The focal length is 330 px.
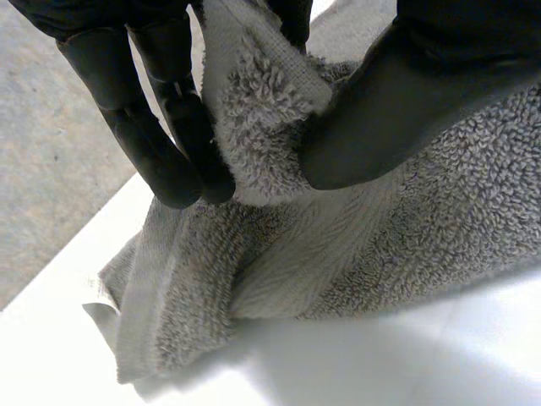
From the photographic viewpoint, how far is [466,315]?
119 mm

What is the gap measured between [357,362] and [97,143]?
53.4cm

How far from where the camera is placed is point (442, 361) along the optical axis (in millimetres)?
113

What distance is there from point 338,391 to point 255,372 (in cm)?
4.3

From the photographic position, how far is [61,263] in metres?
0.476

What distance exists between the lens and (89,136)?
0.521 m

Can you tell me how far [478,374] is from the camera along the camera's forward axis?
0.106 meters

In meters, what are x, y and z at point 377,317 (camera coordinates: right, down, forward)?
(0.043, 0.046, 0.135)

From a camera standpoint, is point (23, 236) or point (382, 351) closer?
point (382, 351)

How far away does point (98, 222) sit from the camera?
0.509 metres

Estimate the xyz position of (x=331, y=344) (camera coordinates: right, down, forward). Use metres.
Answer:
(0.026, 0.059, 0.140)

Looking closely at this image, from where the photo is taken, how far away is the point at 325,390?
128 mm

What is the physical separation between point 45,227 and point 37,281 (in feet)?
0.263

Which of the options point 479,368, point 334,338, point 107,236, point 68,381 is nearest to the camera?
point 479,368

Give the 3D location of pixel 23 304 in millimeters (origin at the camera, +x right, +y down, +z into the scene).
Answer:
(-335, 133, 444)

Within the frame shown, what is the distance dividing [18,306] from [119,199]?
0.197 m

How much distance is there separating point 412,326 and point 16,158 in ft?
1.812

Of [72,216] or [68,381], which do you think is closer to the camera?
[68,381]

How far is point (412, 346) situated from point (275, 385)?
0.198 feet

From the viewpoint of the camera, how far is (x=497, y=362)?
10.5 centimetres

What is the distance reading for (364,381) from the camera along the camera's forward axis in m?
0.122

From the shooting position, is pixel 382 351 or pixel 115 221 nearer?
pixel 382 351

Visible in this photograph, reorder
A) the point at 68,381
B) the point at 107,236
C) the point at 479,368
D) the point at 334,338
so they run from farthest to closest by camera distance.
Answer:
the point at 107,236 > the point at 68,381 > the point at 334,338 > the point at 479,368
